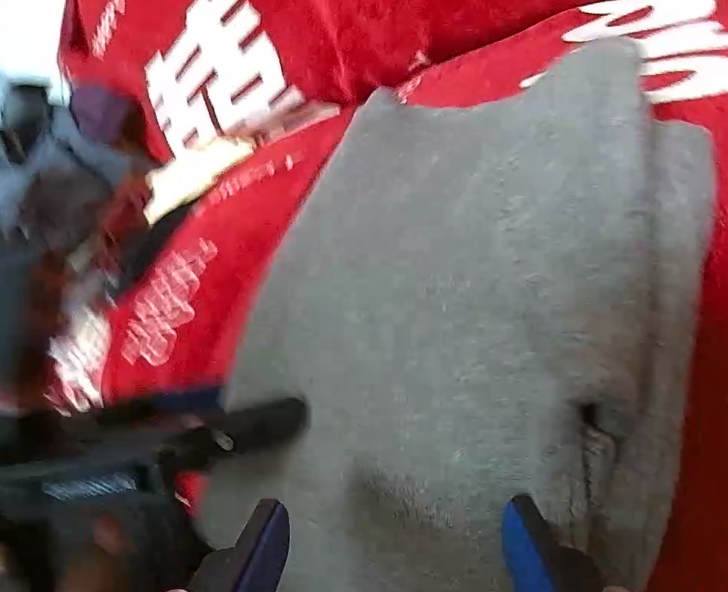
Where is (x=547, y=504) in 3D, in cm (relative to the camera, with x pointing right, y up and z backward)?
(4.7, -5.2, -10.4)

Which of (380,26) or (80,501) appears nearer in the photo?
(80,501)

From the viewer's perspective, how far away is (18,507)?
0.402ft

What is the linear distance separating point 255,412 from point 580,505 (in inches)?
5.14

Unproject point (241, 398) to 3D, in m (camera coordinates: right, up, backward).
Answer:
(-0.061, -0.049, -0.219)

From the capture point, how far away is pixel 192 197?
81.1cm

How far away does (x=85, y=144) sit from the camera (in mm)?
843

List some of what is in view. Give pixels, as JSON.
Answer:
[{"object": "garment", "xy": [466, 300]}]

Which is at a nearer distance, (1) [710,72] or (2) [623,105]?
(2) [623,105]

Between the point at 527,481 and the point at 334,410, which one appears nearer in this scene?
the point at 527,481

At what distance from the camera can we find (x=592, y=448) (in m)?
0.10

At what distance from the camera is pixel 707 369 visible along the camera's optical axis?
12.1 centimetres

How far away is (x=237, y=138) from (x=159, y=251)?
24.2cm

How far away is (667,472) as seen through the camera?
97 mm

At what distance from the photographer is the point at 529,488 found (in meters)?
0.11

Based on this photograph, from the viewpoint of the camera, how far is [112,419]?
0.741ft

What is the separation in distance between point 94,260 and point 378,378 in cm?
86.7

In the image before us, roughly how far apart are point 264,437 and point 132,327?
0.61 metres
